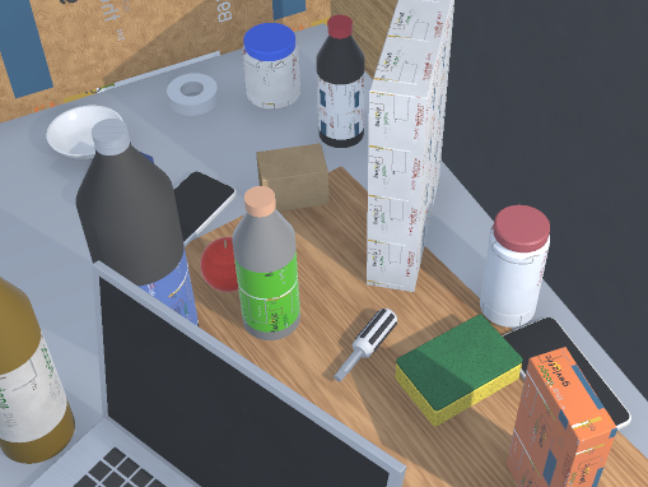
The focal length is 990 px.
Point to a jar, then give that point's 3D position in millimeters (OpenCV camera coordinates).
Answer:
(514,265), at (194, 23, 1004)

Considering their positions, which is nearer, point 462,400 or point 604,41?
point 462,400

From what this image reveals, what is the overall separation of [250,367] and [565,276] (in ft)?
2.94

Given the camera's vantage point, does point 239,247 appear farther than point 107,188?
Yes

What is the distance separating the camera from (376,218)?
1046 millimetres

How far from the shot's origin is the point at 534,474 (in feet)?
2.97

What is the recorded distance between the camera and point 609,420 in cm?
79.8

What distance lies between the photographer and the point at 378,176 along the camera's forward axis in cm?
99.9

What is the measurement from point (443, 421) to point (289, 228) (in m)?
0.25

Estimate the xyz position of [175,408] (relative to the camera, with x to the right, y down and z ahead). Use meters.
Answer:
(-0.135, 0.149, 0.905)

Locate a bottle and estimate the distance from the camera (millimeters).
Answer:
(266, 268), 992 millimeters

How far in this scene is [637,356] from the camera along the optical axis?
4.810 ft

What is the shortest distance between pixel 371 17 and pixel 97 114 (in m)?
1.71

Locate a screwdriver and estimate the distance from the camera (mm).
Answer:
(369, 339), 1050 mm

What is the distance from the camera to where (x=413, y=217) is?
103.1cm

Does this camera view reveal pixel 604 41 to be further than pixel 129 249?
Yes

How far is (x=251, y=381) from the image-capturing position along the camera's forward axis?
804mm

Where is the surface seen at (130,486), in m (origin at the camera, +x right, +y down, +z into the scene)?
(-0.184, 0.231, 0.954)

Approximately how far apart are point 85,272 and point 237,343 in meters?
0.21

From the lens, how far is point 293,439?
804 mm
